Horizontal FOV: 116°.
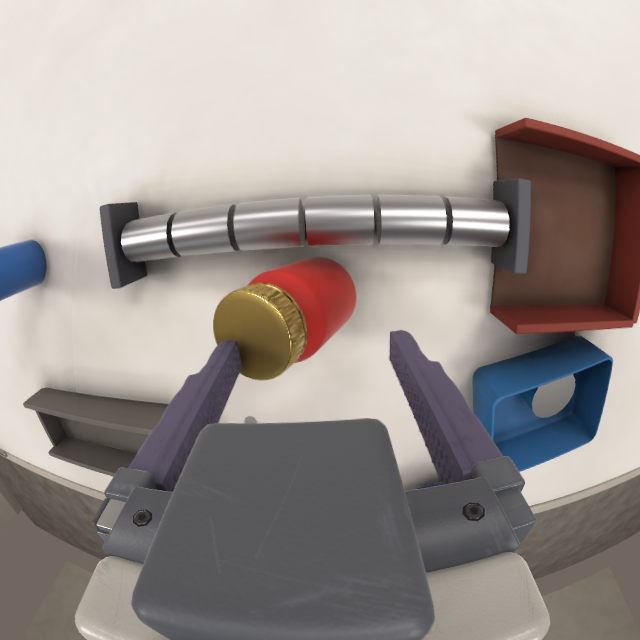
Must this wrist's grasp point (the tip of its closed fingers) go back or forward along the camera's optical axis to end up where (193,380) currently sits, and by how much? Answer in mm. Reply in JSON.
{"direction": "back", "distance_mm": 43}

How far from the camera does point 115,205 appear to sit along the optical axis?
20.6 centimetres

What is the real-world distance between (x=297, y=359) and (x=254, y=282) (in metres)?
0.052

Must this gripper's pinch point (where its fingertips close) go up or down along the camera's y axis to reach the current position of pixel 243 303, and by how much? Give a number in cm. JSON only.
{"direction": "up", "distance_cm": 2.4}

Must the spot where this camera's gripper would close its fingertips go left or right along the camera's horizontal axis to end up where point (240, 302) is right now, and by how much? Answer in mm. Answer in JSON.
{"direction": "left", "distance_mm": 37}

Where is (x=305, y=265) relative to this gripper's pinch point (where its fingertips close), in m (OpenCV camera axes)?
(-0.006, -0.051, 0.033)

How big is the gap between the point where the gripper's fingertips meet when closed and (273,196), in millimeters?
134

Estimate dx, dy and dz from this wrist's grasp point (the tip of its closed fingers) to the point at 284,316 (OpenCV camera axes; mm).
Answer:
(-14, -18, -15)

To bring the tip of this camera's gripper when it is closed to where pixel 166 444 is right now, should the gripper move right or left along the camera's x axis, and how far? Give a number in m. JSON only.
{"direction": "left", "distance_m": 0.045}

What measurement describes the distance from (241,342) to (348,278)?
3.81 inches

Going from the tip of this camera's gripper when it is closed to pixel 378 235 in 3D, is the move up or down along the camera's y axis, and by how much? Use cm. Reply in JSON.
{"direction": "up", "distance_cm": 7.7}

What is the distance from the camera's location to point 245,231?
0.206 metres

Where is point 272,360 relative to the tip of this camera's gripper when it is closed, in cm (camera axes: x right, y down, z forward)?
(-2.1, 0.5, -0.7)

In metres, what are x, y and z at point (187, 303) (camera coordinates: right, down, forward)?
(-0.120, -0.015, 0.268)

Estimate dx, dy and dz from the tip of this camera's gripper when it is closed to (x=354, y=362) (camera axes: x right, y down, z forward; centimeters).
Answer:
(3.4, 2.2, 10.9)

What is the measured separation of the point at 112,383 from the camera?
12.19 inches

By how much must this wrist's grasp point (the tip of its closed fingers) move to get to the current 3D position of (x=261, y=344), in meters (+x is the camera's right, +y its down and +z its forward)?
(-0.027, -0.003, -0.008)

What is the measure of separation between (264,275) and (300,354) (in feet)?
0.167

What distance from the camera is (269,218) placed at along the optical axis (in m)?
0.203

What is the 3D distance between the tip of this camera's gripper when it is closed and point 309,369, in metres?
0.118
